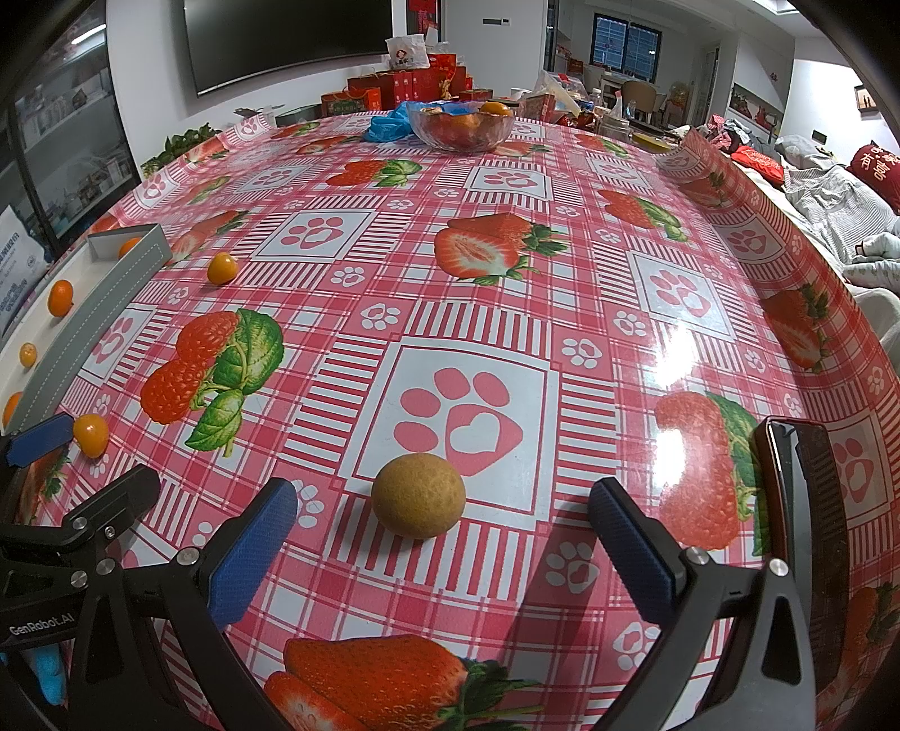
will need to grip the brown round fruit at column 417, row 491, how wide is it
approximately 2.7 cm

